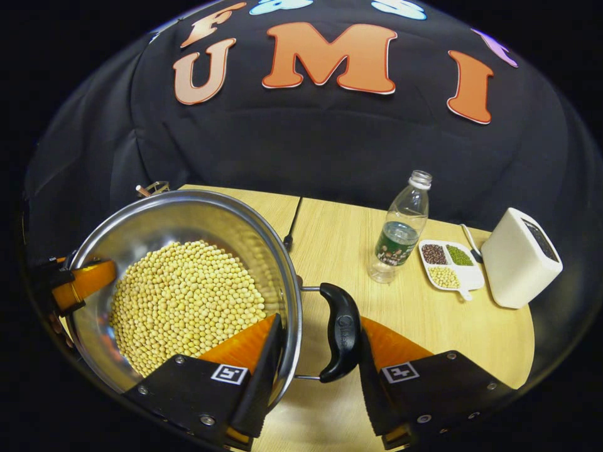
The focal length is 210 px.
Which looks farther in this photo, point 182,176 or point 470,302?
point 182,176

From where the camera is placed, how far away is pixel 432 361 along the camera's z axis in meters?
0.06

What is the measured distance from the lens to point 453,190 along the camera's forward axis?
1.704 ft

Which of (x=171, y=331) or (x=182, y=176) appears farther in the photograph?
(x=182, y=176)

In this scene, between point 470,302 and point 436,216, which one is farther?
point 436,216

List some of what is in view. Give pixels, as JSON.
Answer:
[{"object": "water bottle", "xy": [402, 229]}, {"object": "white toaster-like box", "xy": [521, 257]}, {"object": "black cable", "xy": [292, 226]}]

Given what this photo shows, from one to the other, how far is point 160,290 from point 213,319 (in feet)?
0.25

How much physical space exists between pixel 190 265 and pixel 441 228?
1.998ft

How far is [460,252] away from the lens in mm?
394

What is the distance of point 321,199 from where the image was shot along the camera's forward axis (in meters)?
0.69

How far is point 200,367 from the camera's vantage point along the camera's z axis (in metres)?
0.06

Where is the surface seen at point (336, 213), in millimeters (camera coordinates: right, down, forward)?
(97, -42, 559)

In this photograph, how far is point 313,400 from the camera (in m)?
0.18

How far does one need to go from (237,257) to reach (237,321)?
0.08 metres

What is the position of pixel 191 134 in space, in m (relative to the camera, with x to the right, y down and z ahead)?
(-0.388, -0.378, 0.593)

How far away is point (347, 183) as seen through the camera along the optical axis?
62.4cm

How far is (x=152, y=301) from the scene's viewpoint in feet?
0.54

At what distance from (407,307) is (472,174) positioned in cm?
52.0
